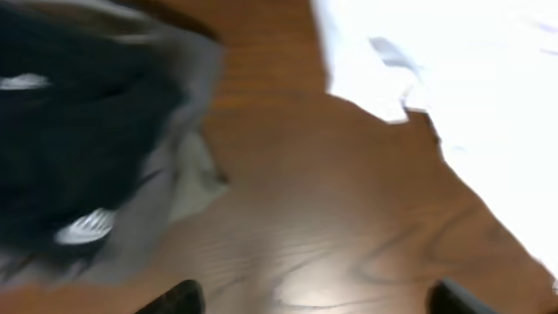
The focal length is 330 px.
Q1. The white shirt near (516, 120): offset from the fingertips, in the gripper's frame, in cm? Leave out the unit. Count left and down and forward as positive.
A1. (-25.6, 4.0, 33.9)

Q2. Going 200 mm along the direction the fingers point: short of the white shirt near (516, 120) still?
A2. yep

